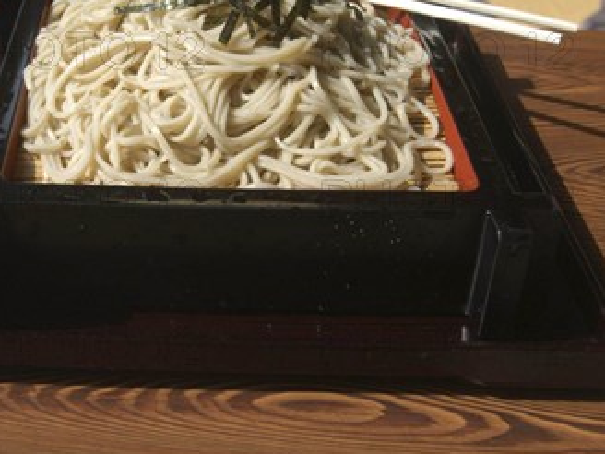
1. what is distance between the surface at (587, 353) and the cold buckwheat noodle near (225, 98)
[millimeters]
The actual distance between the surface at (587, 353) and the cold buckwheat noodle near (225, 98) is close to 175 millimetres.
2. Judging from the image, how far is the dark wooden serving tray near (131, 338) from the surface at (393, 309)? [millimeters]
distance from the dark wooden serving tray near (131, 338) to the surface at (393, 309) is roughly 100 millimetres
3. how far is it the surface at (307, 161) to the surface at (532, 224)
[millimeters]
The actual distance between the surface at (307, 161) and the surface at (532, 224) is close to 101 millimetres.
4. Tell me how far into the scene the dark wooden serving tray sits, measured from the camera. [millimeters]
Along the camera's viewing axis, the dark wooden serving tray is 604 millimetres out.
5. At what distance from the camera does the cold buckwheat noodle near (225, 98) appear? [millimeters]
Relative to the camera, the cold buckwheat noodle near (225, 98) sits at a depth of 674 millimetres.
